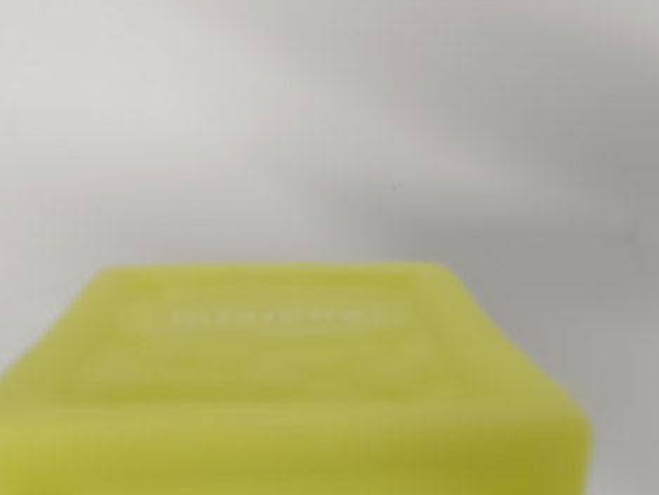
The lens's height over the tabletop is 21.6 centimeters.
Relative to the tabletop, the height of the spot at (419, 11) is 0.0 centimeters.
